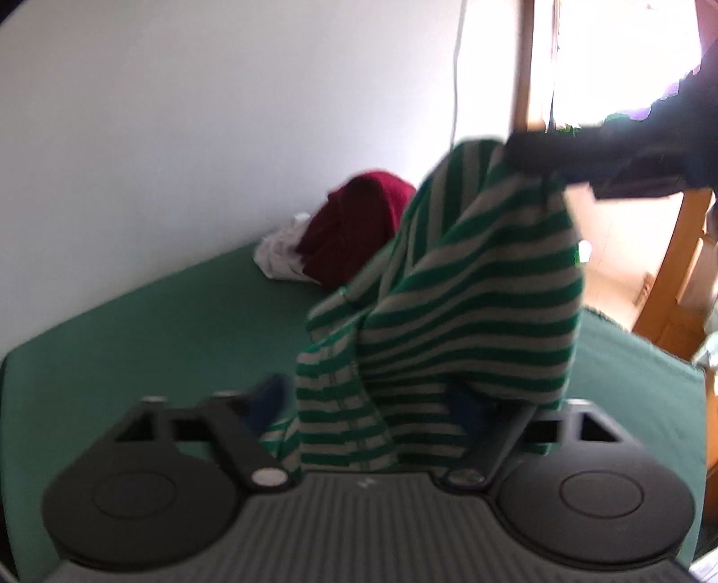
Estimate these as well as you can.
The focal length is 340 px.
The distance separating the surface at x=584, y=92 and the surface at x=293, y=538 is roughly 202 cm.
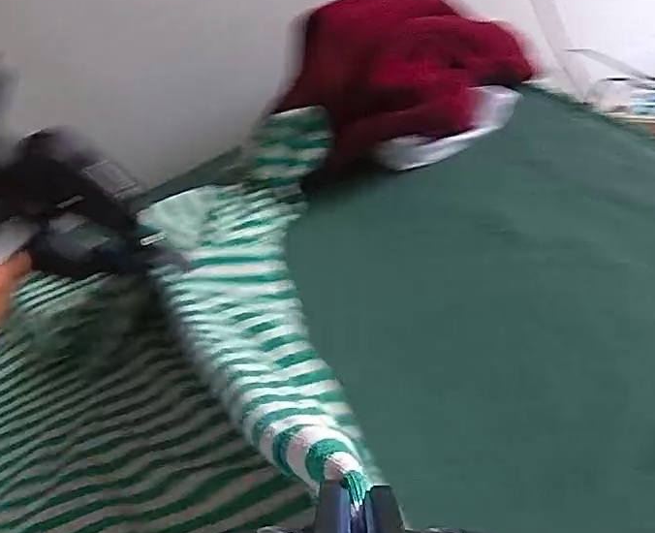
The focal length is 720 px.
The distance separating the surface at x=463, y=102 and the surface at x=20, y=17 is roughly 55 cm.
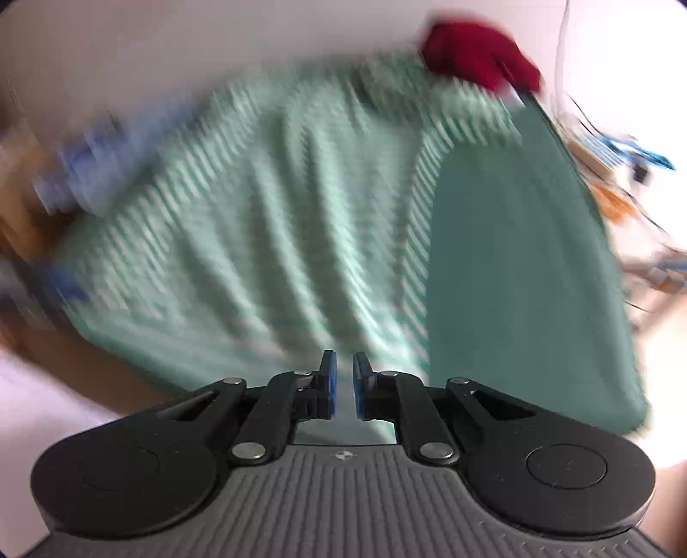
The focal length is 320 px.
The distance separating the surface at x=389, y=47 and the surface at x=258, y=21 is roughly 34 cm.
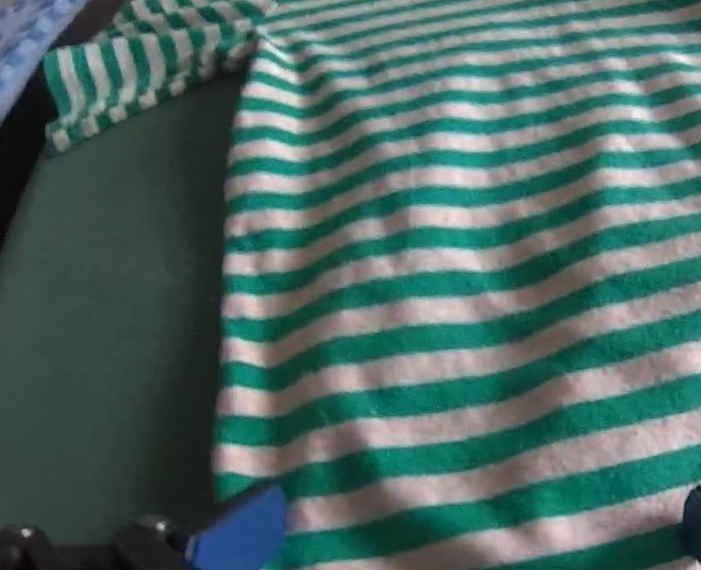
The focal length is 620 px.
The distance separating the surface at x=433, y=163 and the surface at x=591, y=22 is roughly 13 cm.
